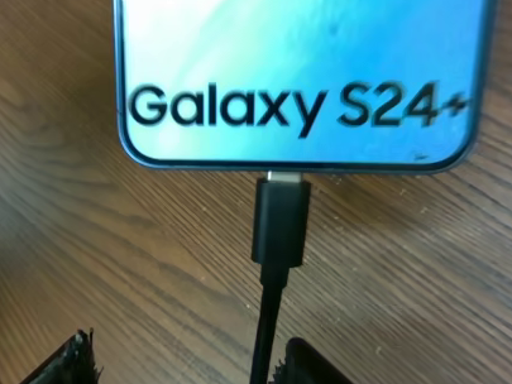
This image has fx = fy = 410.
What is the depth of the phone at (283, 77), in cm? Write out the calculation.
Real size: about 7.3 cm
Edge pixels: (116, 77), (484, 77)
Size in the image = 484 - 116 = 368 px
Depth = focal length * real size / size in the image = 410 * 7.3 / 368 = 8.1 cm
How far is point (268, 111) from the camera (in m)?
0.085
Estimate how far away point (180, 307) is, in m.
0.253
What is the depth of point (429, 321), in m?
0.187
